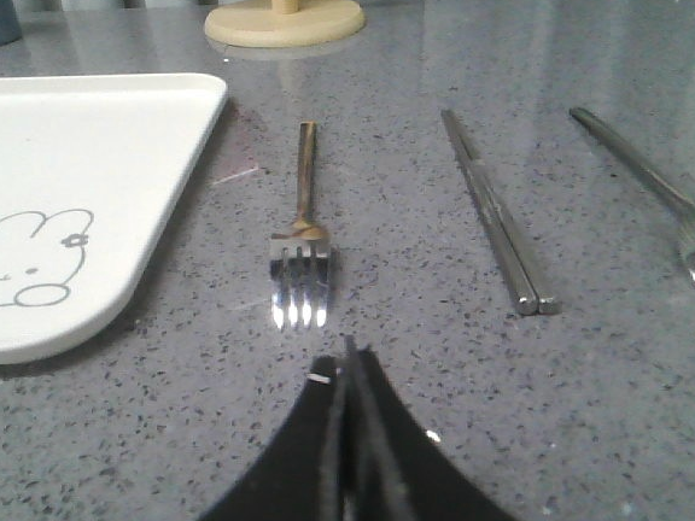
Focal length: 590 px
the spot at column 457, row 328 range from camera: 210 mm
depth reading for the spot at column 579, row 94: 383 mm
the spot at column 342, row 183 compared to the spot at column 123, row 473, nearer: the spot at column 123, row 473
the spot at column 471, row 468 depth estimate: 165 mm
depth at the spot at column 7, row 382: 195 mm
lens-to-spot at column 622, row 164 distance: 303 mm
